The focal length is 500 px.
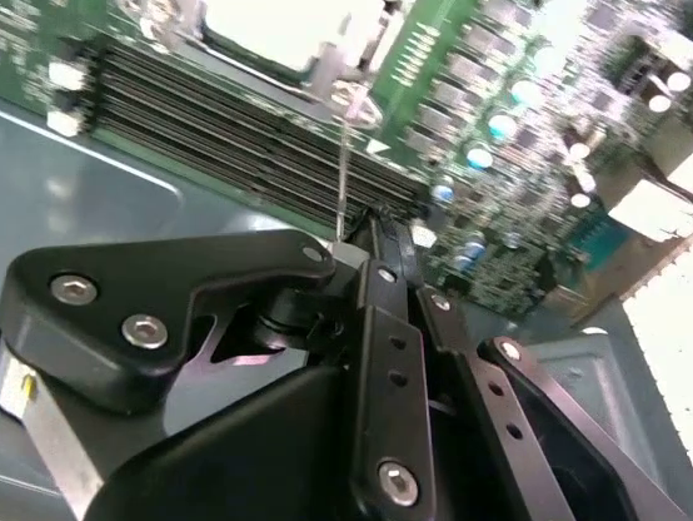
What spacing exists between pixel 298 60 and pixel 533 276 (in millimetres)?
144

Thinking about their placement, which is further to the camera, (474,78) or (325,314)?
(474,78)

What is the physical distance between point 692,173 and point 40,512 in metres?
0.353

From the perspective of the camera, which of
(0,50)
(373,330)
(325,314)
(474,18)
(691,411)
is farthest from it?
(0,50)

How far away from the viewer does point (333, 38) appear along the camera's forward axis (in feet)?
0.565

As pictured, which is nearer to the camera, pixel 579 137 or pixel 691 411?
pixel 691 411

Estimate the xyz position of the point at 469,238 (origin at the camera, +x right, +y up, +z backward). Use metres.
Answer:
(0.055, 0.010, -0.222)

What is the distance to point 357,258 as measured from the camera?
13.2 cm

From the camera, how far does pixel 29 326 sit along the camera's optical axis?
6.8 centimetres

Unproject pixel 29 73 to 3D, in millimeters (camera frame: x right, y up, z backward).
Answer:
(-129, 76, -200)

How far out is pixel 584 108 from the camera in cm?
18.4

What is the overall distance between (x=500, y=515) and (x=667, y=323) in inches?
5.23

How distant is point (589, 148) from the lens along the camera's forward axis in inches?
7.45

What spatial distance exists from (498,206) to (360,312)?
5.24 inches

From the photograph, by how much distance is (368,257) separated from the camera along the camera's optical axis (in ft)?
0.442

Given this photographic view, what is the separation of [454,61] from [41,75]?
0.537ft

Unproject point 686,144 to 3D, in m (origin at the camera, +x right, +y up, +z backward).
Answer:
(0.115, 0.039, -0.167)

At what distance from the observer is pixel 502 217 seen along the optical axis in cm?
21.7

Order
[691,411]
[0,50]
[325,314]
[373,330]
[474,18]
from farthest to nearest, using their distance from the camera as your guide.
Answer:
1. [0,50]
2. [474,18]
3. [691,411]
4. [325,314]
5. [373,330]

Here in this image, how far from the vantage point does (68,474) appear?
0.221 feet

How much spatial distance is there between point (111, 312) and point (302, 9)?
0.435 feet

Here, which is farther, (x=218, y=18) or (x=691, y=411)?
(x=218, y=18)

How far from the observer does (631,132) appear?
18.7 centimetres
